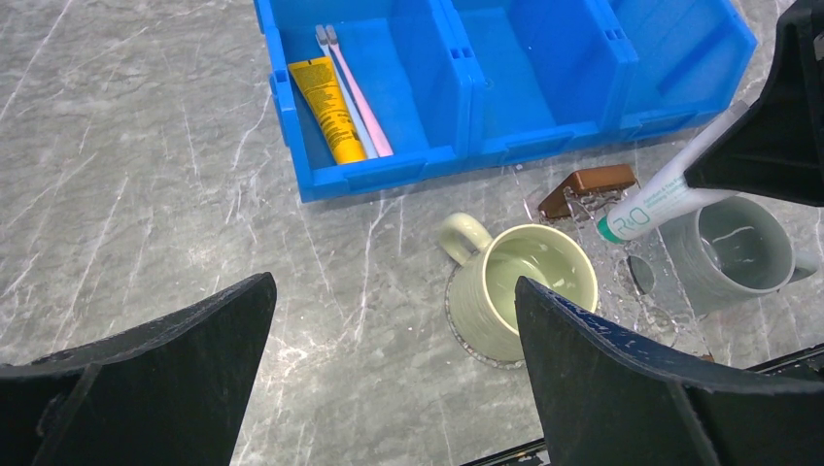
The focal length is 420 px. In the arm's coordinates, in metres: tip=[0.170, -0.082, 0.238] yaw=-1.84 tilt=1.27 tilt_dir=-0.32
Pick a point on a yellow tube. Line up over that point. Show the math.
Yellow tube: at (313, 72)
Where the gripper would land: (359, 354)
Error right in the picture ≈ -0.065 m
Error up in the picture ≈ 0.280 m
Picture right, in the arm's axes = (cos(yaw), sin(yaw)) = (cos(-1.84), sin(-1.84)) = (-0.266, -0.964)
Picture up, in the arm's axes = (-sin(yaw), cos(yaw)) = (0.964, -0.266)
Move = error right × picture right + error up × picture up = -0.065 × (-0.266, -0.964) + 0.280 × (0.964, -0.266) = (0.287, -0.012) m
Goal = tip + move = (0.170, -0.082) + (0.287, -0.012) = (0.457, -0.094) m
Distance to move = √(0.287² + (-0.012)²) = 0.287 m
Lined up already (within 0.02 m)? 0.287 ≥ 0.02, so no
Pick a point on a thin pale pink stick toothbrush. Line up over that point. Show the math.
Thin pale pink stick toothbrush: at (373, 126)
Where the gripper would land: (359, 354)
Error right in the picture ≈ 0.001 m
Error up in the picture ≈ 0.221 m
Picture right, in the arm's axes = (cos(yaw), sin(yaw)) = (cos(-1.84), sin(-1.84)) = (-0.266, -0.964)
Picture up, in the arm's axes = (-sin(yaw), cos(yaw)) = (0.964, -0.266)
Move = error right × picture right + error up × picture up = 0.001 × (-0.266, -0.964) + 0.221 × (0.964, -0.266) = (0.213, -0.060) m
Goal = tip + move = (0.170, -0.082) + (0.213, -0.060) = (0.383, -0.142) m
Distance to move = √(0.213² + (-0.060)²) = 0.221 m
Lined up already (within 0.02 m)? 0.221 ≥ 0.02, so no
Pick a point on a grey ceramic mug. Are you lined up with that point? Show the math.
Grey ceramic mug: at (737, 261)
Where the gripper would land: (359, 354)
Error right in the picture ≈ 0.359 m
Error up in the picture ≈ 0.092 m
Picture right, in the arm's axes = (cos(yaw), sin(yaw)) = (cos(-1.84), sin(-1.84)) = (-0.266, -0.964)
Picture up, in the arm's axes = (-sin(yaw), cos(yaw)) = (0.964, -0.266)
Move = error right × picture right + error up × picture up = 0.359 × (-0.266, -0.964) + 0.092 × (0.964, -0.266) = (-0.007, -0.371) m
Goal = tip + move = (0.170, -0.082) + (-0.007, -0.371) = (0.163, -0.453) m
Distance to move = √((-0.007)² + (-0.371)²) = 0.371 m
Lined up (within 0.02 m)? 0.371 ≥ 0.02, so no
